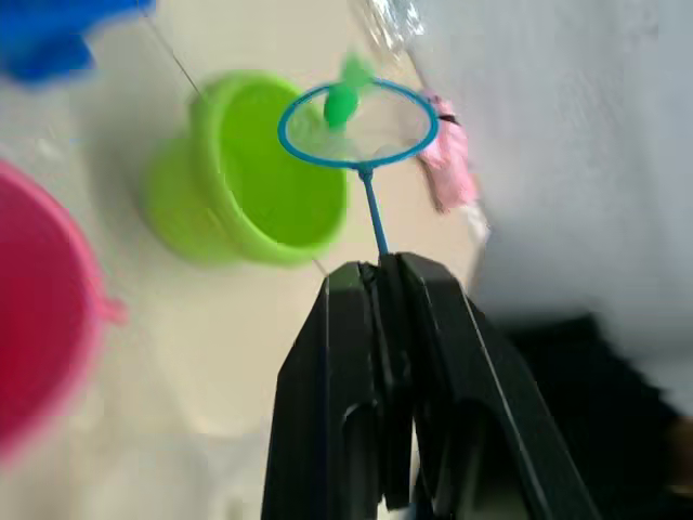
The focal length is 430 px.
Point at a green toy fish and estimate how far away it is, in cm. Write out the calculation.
Location: (344, 96)
Edge pixels: (331, 85), (359, 100)
Apparent size = √((359 − 331)² + (100 − 85)²) = 32 px
Actual size ≈ 1.6 cm
Depth = focal length × actual size / apparent size = 430 × 1.6 / 32 = 21.5 cm
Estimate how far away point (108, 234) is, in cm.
25.0
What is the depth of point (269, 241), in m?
0.229
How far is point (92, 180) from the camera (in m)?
0.250
